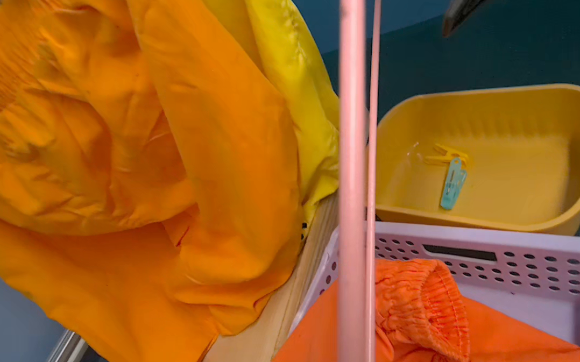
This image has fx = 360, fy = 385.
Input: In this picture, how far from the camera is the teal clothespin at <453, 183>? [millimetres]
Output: 407 mm.
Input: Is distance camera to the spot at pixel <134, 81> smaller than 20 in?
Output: Yes.
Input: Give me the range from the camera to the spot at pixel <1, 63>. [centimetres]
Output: 27.8 cm.
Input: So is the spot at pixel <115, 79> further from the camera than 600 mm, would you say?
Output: No.
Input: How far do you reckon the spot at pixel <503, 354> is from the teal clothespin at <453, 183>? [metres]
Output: 0.208 m.
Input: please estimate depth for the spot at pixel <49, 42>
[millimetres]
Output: 252 mm.
